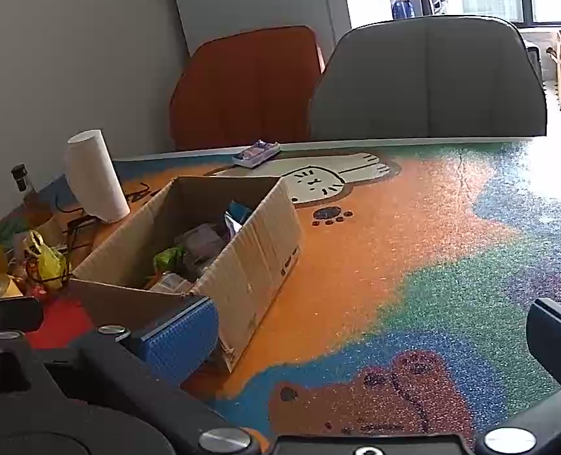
(1) Determine whether the spot at pixel (111, 104) is positioned farther from the camera than the spot at pixel (416, 166). Return a boolean.
Solution: True
(2) Report the depth value at the spot at pixel (235, 257).
Solution: 425 mm.
(3) How far does the camera sit from the spot at pixel (210, 211)?
Solution: 584 mm.
(4) From the camera, how far is the spot at pixel (187, 413)?
Solution: 69 mm.
(5) The spot at pixel (302, 120) is how far from the camera?
Solution: 1155 mm.
(6) What's the distance from my viewpoint to the spot at pixel (245, 21)?
Solution: 1252 mm.
